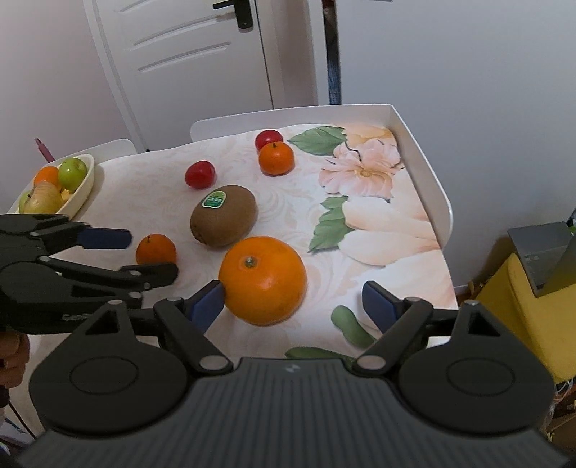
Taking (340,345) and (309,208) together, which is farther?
(309,208)

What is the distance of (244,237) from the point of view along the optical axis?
0.752 feet

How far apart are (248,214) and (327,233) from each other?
6.8 centimetres

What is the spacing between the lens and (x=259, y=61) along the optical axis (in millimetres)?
1016

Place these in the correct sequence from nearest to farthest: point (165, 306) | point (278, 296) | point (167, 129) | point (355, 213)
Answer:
1. point (165, 306)
2. point (278, 296)
3. point (355, 213)
4. point (167, 129)

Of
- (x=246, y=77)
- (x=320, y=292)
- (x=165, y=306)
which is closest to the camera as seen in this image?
(x=165, y=306)

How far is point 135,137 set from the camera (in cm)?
127.8

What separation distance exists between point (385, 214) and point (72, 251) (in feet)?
1.151

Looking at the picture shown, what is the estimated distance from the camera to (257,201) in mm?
262

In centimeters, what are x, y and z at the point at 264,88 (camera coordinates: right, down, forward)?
(-12.4, -60.1, 111.7)

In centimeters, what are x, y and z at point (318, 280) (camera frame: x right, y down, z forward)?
(2.0, 4.4, 19.3)

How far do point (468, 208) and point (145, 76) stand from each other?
1417 mm

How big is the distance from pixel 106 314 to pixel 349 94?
1.318ft

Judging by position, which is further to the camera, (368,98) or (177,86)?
(177,86)

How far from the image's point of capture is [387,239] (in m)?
0.208

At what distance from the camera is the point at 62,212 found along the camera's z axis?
0.838 ft

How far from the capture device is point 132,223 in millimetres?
264

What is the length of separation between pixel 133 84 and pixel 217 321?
1.383 m

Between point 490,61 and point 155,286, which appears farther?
point 490,61

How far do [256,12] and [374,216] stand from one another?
1071 mm

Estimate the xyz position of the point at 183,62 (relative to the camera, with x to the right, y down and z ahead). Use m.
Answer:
(-0.494, -0.726, 1.005)

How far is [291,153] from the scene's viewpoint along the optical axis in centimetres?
27.6

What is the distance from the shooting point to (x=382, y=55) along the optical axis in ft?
1.046
